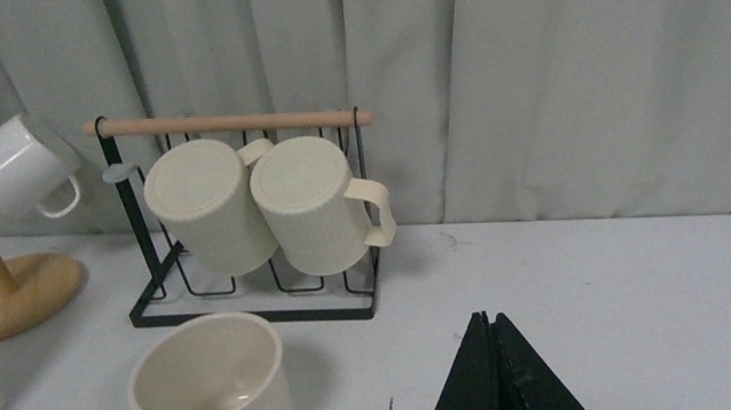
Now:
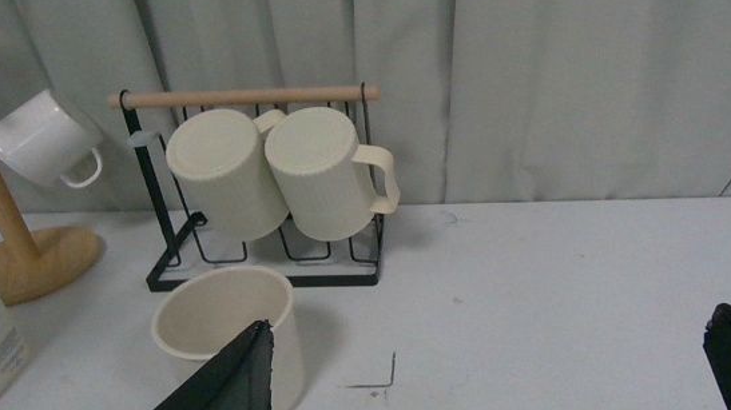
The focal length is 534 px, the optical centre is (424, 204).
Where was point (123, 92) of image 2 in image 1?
[99, 119]
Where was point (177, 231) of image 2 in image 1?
[161, 260]
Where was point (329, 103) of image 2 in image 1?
[320, 129]
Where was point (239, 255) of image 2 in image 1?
[228, 287]
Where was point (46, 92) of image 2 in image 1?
[16, 119]
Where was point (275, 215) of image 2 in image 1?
[264, 249]
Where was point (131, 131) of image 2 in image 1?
[109, 162]
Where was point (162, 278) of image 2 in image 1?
[146, 313]
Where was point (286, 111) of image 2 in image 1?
[274, 139]
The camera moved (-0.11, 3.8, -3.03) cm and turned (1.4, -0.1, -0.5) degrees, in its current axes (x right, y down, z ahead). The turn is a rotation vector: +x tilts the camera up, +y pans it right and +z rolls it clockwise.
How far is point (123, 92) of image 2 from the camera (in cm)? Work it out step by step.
Match in image 1: (99, 119)
Lens distortion: small
Corrected for the turn = (99, 119) rotated by (-1.4, 0.1, 0.5) degrees = (102, 130)
Shift in y = 130 − 92 = 38 px
Pixels from centre = 130 − 204 = -74 px
Depth = (focal length × move down − pixels from centre × move ahead) / shift = (534 × 3.8 − (-74) × (-3.03)) / 38 = (2029.2 − 224.22) / 38 = 1804.98 / 38 = 47.5 cm
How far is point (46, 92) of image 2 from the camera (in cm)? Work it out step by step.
Match in image 1: (16, 119)
Lens distortion: small
Corrected for the turn = (16, 119) rotated by (-1.4, 0.1, 0.5) degrees = (20, 129)
Shift in y = 129 − 92 = 37 px
Pixels from centre = 129 − 204 = -75 px
Depth = (focal length × move down − pixels from centre × move ahead) / shift = (534 × 3.8 − (-75) × (-3.03)) / 37 = (2029.2 − 227.25) / 37 = 1801.95 / 37 = 48.7 cm
